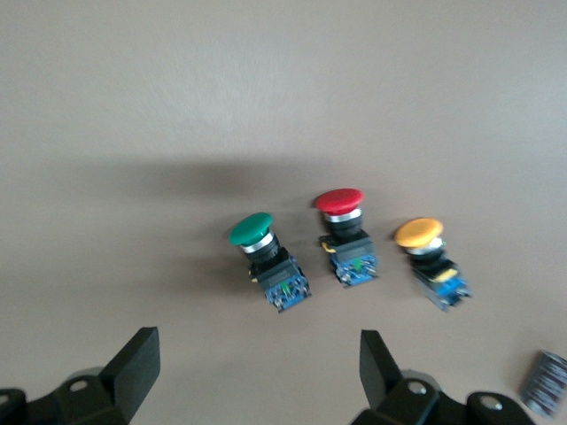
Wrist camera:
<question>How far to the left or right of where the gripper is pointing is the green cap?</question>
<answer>Left 16 millimetres.</answer>
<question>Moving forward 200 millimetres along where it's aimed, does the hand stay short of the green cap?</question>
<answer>No.</answer>
